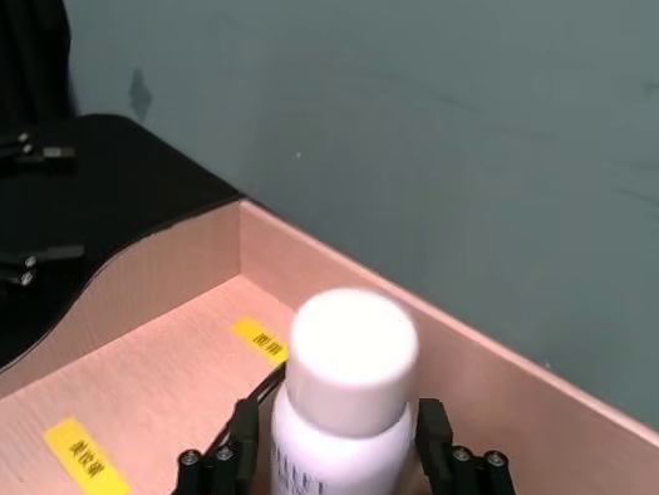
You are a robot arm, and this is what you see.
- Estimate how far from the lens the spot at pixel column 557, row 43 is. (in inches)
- About 11.8 in.
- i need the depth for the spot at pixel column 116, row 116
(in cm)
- Roughly 75.7 cm from the viewpoint.
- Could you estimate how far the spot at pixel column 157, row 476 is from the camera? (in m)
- It's 0.201 m away.
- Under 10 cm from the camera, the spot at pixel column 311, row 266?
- No
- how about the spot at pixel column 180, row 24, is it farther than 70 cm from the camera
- No
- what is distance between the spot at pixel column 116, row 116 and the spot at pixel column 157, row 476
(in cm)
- My estimate is 68.2 cm.
